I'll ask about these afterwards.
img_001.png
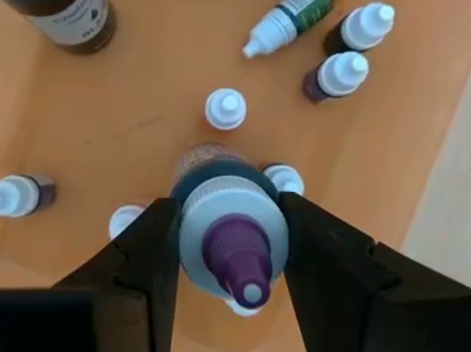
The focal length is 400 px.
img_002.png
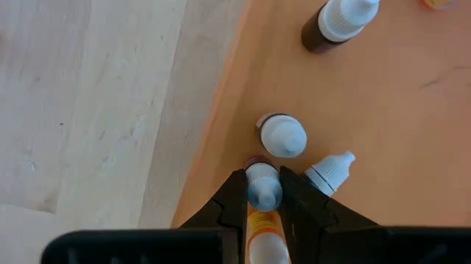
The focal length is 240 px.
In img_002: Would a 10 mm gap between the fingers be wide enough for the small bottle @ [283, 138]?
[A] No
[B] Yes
[A]

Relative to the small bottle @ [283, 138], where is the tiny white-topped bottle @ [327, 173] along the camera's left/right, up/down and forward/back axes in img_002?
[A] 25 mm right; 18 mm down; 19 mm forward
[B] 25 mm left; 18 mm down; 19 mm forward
[A]

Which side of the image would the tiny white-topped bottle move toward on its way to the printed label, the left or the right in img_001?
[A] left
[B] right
[A]

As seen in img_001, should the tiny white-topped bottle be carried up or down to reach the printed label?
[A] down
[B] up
[B]

